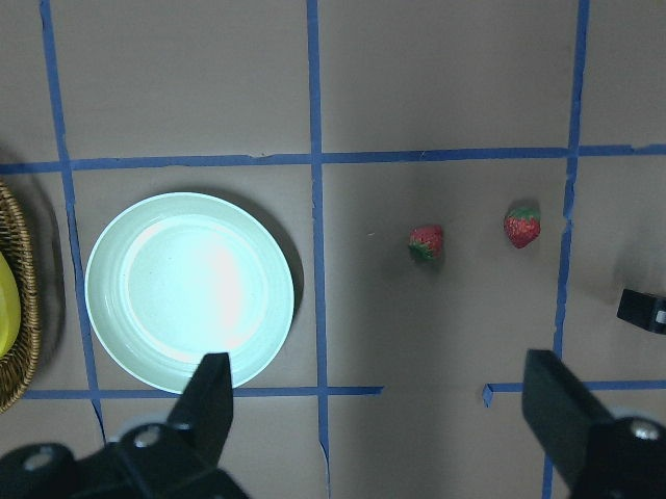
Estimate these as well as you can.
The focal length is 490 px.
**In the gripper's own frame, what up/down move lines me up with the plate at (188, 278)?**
Down 2.2 in.

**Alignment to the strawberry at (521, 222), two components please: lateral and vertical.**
Right 5.7 in, then up 0.1 in.

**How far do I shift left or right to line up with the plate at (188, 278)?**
Left 6.6 in.

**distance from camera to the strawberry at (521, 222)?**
17.2 in.

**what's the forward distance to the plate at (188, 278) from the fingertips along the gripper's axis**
12.0 in.

